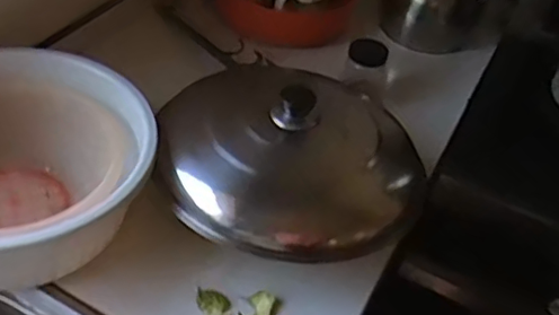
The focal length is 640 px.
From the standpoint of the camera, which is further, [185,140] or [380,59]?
[380,59]

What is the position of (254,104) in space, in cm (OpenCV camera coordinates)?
(-3.1, -6.3, 76.0)

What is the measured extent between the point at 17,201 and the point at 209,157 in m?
0.247

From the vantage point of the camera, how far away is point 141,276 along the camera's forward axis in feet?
2.331

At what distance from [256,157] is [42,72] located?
0.965 ft

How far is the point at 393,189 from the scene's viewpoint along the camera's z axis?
0.803 m

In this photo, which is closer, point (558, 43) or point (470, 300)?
point (470, 300)

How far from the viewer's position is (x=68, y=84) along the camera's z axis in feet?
2.516

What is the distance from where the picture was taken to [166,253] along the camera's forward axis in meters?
0.737

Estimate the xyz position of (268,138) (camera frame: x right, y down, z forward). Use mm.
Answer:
(-12, -22, 723)

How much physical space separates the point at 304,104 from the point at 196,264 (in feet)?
0.730

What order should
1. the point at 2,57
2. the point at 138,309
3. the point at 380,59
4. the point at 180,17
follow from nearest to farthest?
the point at 138,309 < the point at 2,57 < the point at 380,59 < the point at 180,17

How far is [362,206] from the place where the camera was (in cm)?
78.2

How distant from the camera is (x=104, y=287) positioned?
68.9cm

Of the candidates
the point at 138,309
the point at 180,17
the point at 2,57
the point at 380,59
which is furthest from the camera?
the point at 180,17

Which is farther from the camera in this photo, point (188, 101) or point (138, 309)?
point (188, 101)

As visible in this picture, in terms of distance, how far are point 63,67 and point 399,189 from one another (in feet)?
1.449

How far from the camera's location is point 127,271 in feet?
2.332

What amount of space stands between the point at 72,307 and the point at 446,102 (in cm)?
83.7

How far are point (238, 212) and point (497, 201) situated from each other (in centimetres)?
35.0

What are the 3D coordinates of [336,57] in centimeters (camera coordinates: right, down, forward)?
(8.7, -15.4, 98.4)

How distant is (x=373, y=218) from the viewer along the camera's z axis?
0.781 meters

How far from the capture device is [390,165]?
2.645ft
